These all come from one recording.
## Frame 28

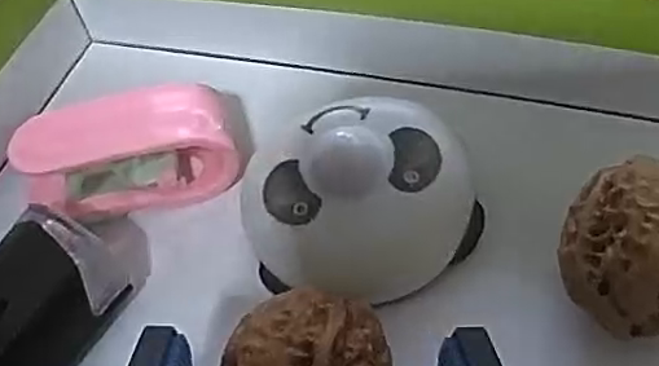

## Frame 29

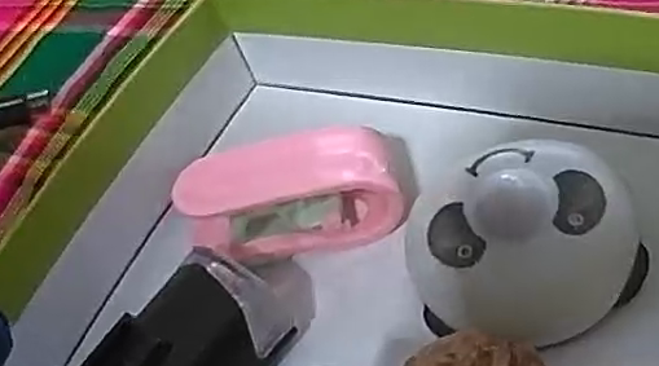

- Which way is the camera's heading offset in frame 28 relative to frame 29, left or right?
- Right.
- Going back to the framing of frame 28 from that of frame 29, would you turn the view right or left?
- Right.
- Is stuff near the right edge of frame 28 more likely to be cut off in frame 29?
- Yes.
